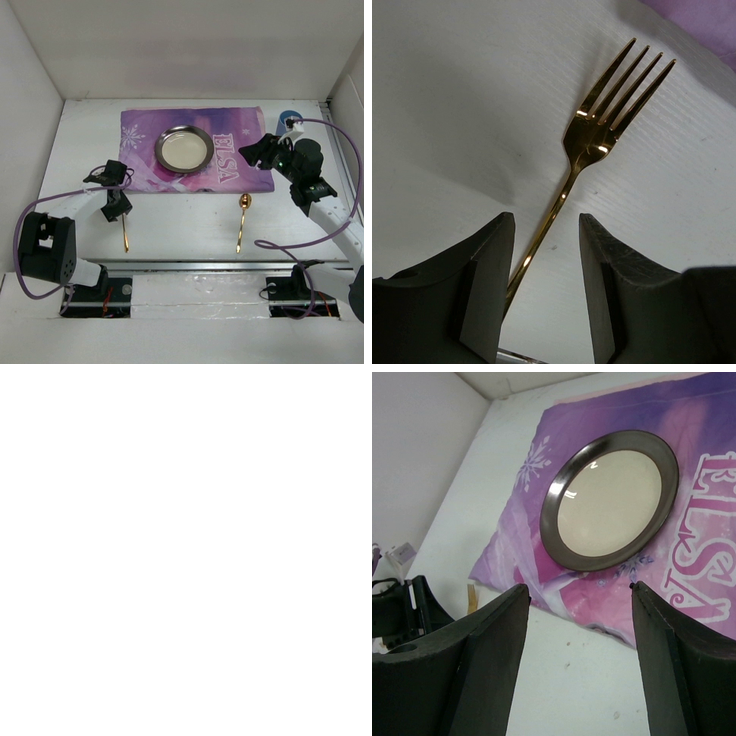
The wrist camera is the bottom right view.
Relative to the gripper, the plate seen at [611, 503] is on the right.
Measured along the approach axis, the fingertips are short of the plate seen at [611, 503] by 256 millimetres.
